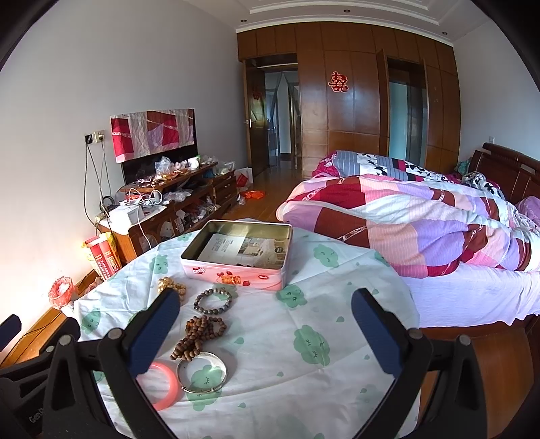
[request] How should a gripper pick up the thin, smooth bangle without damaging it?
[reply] Grip the rim gently
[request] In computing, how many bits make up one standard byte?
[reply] Eight bits
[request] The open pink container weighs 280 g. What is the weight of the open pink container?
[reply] The open pink container weighs 280 g.
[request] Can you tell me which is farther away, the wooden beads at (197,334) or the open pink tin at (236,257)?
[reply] The open pink tin sits farther back.
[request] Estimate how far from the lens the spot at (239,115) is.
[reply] About 284.5 centimeters from the camera.
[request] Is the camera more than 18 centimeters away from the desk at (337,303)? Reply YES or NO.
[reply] YES.
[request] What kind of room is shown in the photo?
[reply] A bedroom
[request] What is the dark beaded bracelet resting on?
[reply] The dark beaded bracelet is on the table covered with a patterned cloth.
